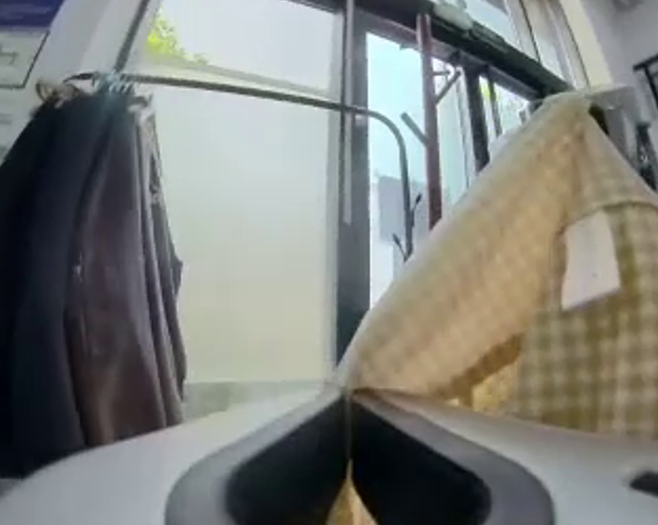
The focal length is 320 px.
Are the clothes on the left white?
No, they're dark
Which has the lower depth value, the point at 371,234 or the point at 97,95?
Measured from the camera, the closer of the point at 371,234 and the point at 97,95 is the point at 97,95.
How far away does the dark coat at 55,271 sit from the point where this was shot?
Looking through the camera, the dark coat at 55,271 is about 38 centimetres away.
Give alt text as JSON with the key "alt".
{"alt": "A gripper holding part of a pale yellow garment, with dark clothes hanging on a rack by a window"}
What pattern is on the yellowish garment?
Checked, like gingham
